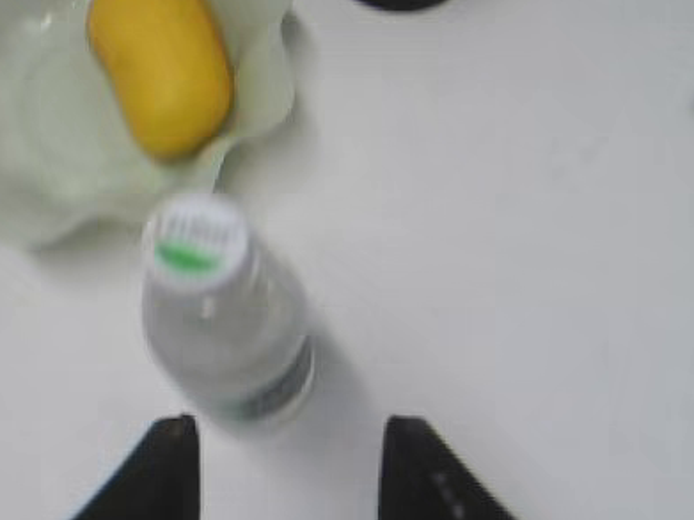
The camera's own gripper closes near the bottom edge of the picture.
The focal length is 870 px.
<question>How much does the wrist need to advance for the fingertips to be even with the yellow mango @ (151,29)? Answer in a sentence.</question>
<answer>In the gripper's forward direction, the gap from the tips to the yellow mango @ (151,29) measures 32.4 cm.</answer>
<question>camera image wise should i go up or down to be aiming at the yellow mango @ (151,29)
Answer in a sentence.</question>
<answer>For the fingers to point right at the yellow mango @ (151,29), the wrist-cam view says move up.</answer>
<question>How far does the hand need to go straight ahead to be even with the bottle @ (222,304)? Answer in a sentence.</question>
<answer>The gripper's remaining advance to be level with the bottle @ (222,304) is 13.3 cm.</answer>
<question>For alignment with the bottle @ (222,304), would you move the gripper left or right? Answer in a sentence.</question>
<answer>For alignment with the bottle @ (222,304), the direction of travel is left.</answer>
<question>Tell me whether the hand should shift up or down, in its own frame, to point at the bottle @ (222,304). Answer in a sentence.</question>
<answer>To aim directly at the bottle @ (222,304), the end effector must shift, in its own frame, down.</answer>
